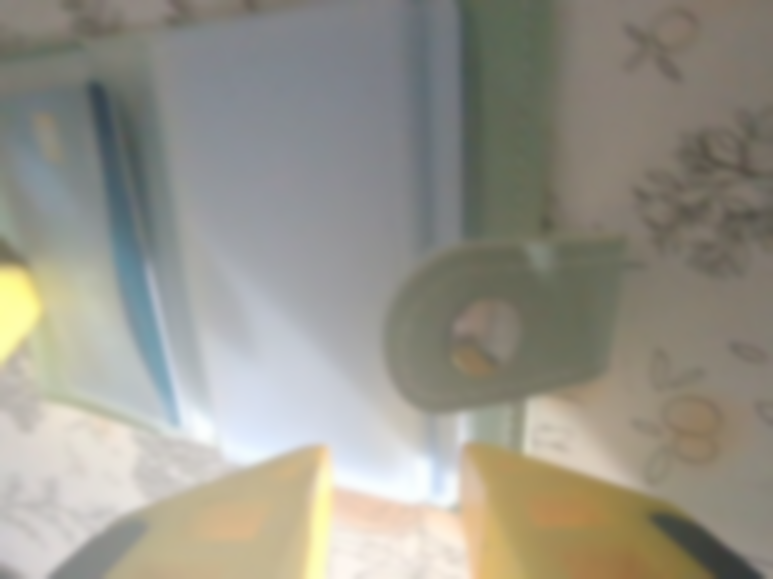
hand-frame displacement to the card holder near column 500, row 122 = right by 2 cm; up by 6 cm; forward by 1 cm
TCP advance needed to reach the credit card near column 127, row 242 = 4 cm
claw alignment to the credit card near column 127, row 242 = left by 7 cm; up by 3 cm
